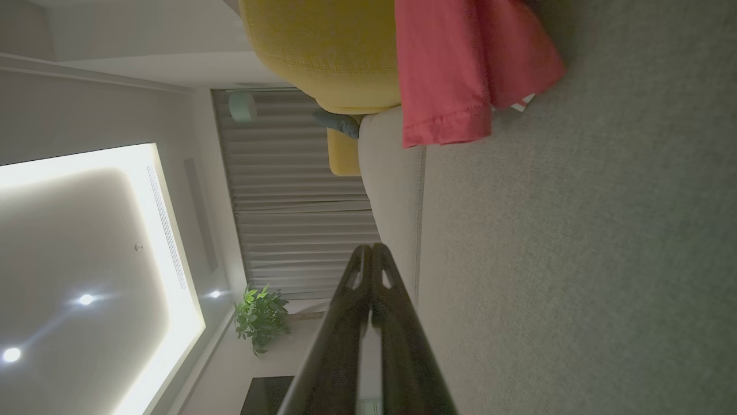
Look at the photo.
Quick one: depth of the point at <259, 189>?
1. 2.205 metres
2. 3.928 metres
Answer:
2. 3.928 metres
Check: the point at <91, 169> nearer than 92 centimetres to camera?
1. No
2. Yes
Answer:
1. No
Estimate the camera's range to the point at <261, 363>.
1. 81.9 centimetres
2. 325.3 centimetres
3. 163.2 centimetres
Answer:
2. 325.3 centimetres
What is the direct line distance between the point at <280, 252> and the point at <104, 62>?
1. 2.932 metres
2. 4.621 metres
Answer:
1. 2.932 metres
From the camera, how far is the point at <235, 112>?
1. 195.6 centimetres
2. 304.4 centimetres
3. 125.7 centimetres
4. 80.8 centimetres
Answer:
2. 304.4 centimetres
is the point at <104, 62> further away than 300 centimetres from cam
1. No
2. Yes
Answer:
1. No
